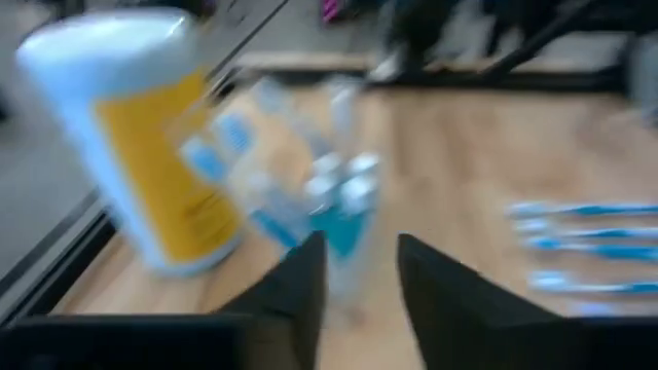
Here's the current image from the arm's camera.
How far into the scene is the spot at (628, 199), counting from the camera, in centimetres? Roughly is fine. 36 cm
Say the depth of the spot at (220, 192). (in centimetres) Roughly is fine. 31 cm
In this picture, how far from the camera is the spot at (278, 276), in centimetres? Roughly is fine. 7 cm
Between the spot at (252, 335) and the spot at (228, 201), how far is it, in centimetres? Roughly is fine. 30 cm
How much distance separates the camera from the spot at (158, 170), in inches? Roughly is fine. 10 in
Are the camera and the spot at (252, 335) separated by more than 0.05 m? Nope
